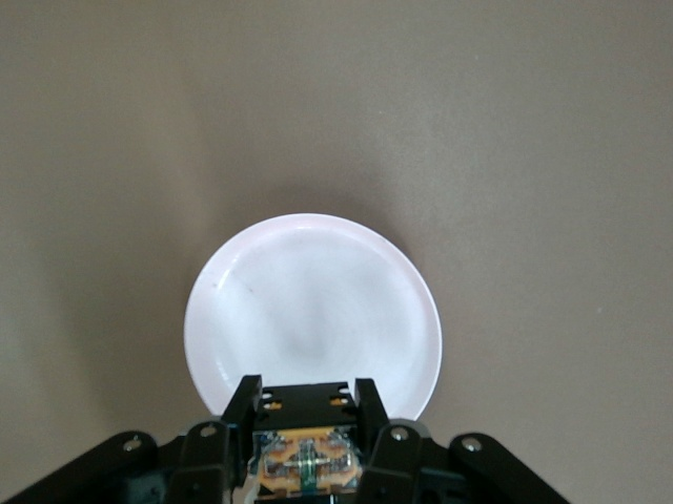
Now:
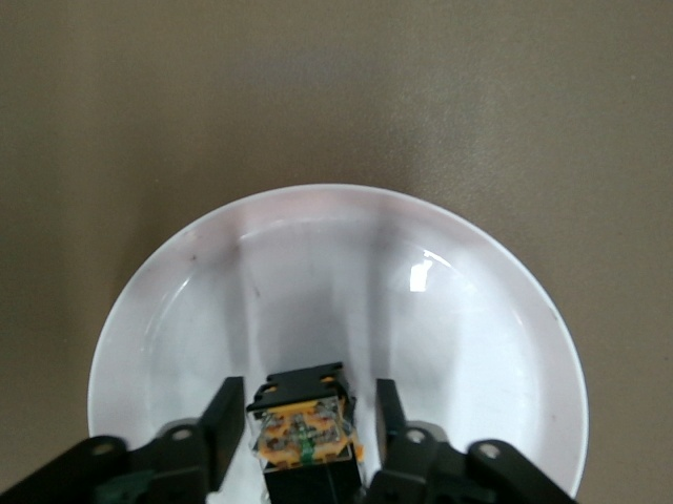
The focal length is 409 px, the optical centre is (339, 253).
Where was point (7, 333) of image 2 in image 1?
[144, 360]
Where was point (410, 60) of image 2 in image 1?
[274, 149]
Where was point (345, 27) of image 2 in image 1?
[239, 149]
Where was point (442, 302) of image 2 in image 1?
[339, 256]
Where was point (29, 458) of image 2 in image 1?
[177, 422]
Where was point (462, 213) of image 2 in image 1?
[331, 209]
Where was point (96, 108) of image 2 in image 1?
[145, 233]
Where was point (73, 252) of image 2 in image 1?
[159, 306]
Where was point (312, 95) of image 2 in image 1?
[237, 185]
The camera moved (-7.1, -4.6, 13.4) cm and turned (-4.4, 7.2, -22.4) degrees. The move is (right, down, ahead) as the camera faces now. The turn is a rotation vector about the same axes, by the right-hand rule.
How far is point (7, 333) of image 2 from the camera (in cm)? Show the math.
Same point in image 1: (144, 360)
Lens distortion: small
Corrected for the turn = (144, 360) rotated by (4.4, -7.2, 22.4) degrees = (58, 237)
Disparity in y = 237 − 333 = -96 px
Pixels from centre = 237 − 253 = -16 px
Depth = (focal length × move down − pixels from centre × move ahead) / disparity = (409 × (-4.6) − (-16) × 13.4) / (-96) = (-1881.4 − (-214.4)) / (-96) = -1667 / (-96) = 17.4 cm
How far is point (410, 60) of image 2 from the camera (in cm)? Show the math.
Same point in image 1: (274, 149)
Lens distortion: small
Corrected for the turn = (274, 149) rotated by (4.4, -7.2, 22.4) degrees = (273, 85)
Disparity in x = 273 − 410 = -137 px
Pixels from centre = 273 − 339 = -66 px
Depth = (focal length × move right − pixels from centre × move ahead) / disparity = (409 × (-7.1) − (-66) × 13.4) / (-137) = (-2903.9 − (-884.4)) / (-137) = -2019.5 / (-137) = 14.7 cm
